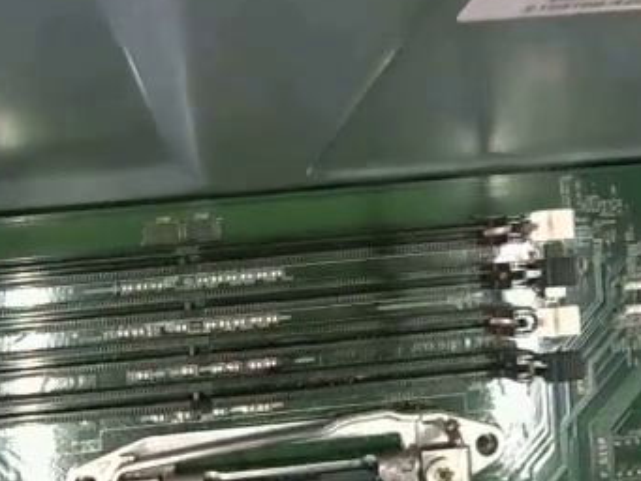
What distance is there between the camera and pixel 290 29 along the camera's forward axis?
0.074 metres

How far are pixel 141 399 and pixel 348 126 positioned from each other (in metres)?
0.086

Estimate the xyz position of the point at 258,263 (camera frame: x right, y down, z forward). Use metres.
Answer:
(-0.014, 0.006, 0.172)

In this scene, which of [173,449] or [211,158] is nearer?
[211,158]

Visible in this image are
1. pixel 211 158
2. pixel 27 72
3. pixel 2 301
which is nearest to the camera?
pixel 27 72

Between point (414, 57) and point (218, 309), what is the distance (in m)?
0.098

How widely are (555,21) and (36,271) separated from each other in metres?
0.128

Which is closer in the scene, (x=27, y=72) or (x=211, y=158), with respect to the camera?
(x=27, y=72)

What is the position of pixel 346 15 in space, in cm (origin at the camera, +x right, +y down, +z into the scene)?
(0.2, -2.1, 7.2)

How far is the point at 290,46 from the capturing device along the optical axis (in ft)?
0.259

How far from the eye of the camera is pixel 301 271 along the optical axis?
17.3 centimetres

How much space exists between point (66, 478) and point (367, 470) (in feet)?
0.231

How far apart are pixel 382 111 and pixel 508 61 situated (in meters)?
0.024

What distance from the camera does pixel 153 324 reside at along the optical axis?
169mm

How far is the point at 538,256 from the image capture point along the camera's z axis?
0.546ft

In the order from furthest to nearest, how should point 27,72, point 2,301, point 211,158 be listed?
point 2,301
point 211,158
point 27,72

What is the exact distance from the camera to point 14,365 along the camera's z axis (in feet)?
0.538

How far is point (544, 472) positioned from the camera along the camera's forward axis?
179 mm

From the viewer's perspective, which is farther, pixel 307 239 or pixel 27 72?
pixel 307 239

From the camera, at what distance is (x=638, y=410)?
0.183 m

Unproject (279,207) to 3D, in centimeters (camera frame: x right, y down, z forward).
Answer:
(-1.0, -0.7, 17.4)

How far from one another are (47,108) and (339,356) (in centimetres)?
9.7

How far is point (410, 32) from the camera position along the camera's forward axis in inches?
3.07
